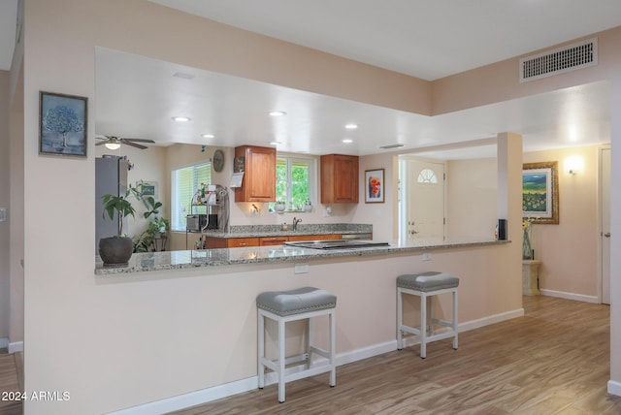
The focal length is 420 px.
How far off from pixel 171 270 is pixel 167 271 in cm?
3

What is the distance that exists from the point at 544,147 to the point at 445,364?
4105 mm

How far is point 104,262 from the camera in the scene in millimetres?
2498

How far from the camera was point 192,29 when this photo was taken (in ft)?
8.59

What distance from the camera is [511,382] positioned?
9.93 feet

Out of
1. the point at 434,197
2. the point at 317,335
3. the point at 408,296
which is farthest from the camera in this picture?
the point at 434,197

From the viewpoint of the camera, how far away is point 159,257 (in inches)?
113

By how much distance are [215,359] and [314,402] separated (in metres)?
0.69

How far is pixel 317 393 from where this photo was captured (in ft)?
9.31

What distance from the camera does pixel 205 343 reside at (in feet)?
8.86

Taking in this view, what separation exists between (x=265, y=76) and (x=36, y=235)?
1701 millimetres

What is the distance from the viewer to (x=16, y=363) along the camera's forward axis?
338 cm

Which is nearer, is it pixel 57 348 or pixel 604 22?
pixel 57 348

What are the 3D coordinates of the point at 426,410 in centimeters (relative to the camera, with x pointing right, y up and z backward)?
(71, -124, -259)

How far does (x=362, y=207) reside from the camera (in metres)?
7.26

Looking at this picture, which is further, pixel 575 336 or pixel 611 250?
pixel 575 336

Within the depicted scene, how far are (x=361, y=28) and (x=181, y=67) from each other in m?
1.19

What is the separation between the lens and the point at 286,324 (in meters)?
3.09

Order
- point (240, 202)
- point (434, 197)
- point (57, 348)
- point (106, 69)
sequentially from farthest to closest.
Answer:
point (434, 197) → point (240, 202) → point (106, 69) → point (57, 348)

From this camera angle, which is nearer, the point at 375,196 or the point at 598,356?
the point at 598,356

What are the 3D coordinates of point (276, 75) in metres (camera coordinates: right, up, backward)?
(-0.24, 0.93, -2.99)

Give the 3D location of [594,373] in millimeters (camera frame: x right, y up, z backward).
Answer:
(2139, -1254, -3193)

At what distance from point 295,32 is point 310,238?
3.95m
